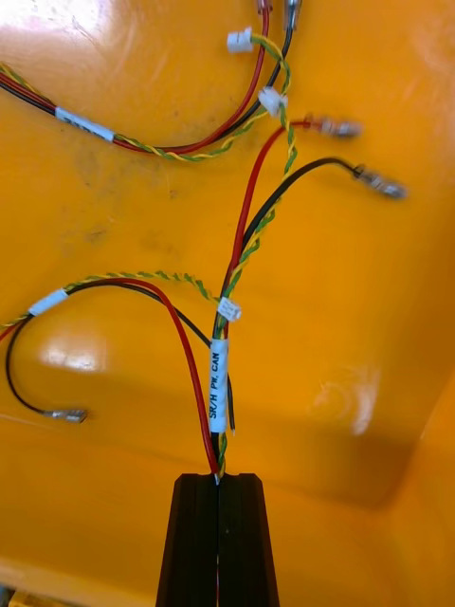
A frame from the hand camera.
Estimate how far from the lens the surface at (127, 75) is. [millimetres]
136 millimetres
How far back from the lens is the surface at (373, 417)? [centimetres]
17.5 centimetres
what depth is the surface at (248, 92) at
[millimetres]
130 millimetres
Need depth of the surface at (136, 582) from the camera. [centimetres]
14.3 centimetres
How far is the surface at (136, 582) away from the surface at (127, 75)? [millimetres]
191 millimetres
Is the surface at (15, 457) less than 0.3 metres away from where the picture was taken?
yes
